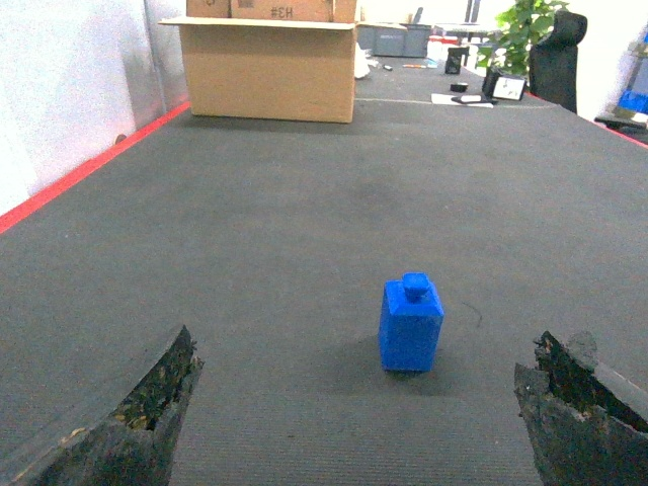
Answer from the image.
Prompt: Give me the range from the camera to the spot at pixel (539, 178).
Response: approximately 84.6 centimeters

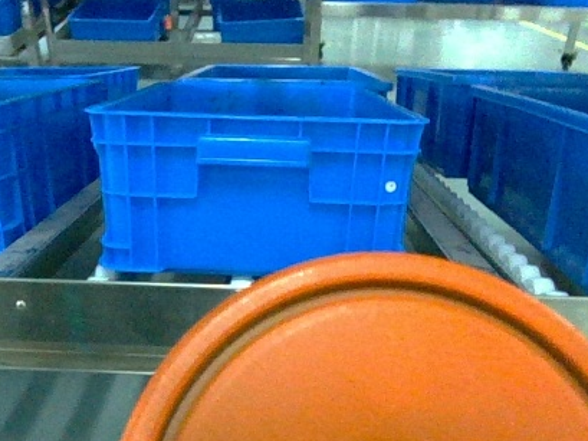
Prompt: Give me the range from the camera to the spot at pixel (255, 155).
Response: approximately 54.0 centimeters

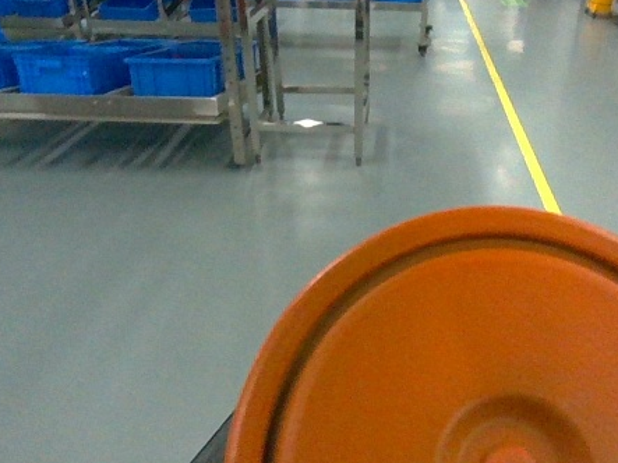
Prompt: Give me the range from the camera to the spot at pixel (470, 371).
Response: approximately 9.4 centimeters

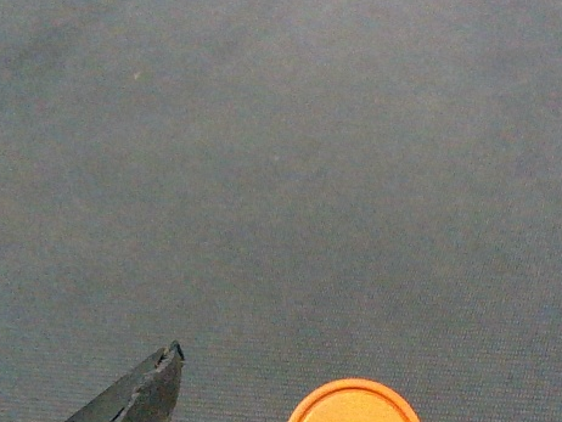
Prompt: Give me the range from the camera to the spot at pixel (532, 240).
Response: approximately 28.7 centimeters

